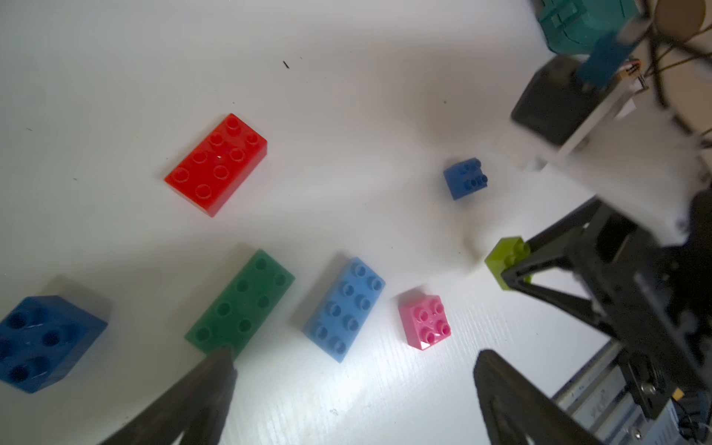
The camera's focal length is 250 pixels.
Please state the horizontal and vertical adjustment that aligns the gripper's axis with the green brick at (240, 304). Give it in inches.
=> 2.8 in to the left; 1.0 in down
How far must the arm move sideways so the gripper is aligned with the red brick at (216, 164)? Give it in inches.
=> 3.7 in to the left
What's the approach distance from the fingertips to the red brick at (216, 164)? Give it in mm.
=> ~105 mm
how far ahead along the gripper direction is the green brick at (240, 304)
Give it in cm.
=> ~5.5 cm
